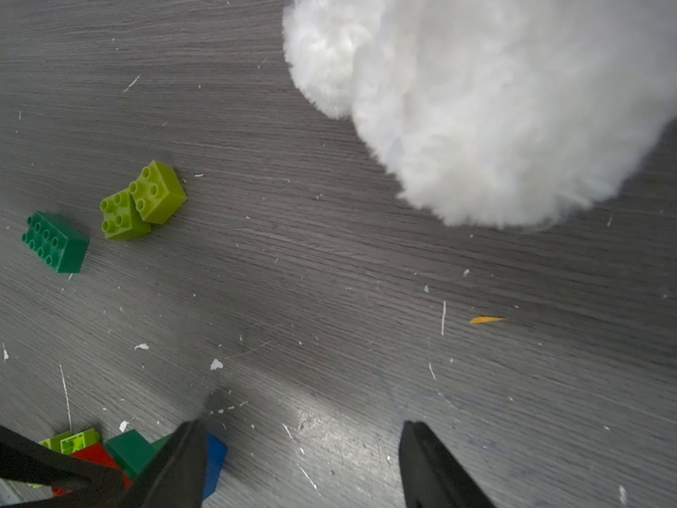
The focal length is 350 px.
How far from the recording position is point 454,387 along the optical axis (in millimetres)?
188

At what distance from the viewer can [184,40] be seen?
277mm

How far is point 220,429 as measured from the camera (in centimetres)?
23.9

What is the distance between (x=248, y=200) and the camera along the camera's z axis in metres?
0.242

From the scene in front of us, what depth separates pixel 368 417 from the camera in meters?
0.203

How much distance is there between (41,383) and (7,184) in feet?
0.719

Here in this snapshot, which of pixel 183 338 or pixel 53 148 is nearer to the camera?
pixel 183 338

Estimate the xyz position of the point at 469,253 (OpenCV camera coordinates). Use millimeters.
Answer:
(66, -1, 188)

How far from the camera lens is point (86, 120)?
0.322m

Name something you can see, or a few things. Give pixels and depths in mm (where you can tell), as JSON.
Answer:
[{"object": "table", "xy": [315, 274], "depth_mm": 220}, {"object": "green block", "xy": [130, 454]}]

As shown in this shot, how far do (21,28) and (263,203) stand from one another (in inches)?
16.78

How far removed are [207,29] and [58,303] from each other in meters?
0.274

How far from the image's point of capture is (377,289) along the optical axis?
20.5 cm

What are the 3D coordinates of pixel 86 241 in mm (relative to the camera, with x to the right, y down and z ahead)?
(-231, -10, 305)

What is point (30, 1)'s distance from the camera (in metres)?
0.381

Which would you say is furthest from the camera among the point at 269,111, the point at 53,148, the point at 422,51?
the point at 53,148

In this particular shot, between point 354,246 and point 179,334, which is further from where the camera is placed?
point 179,334

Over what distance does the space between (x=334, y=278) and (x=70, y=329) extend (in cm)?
26.7
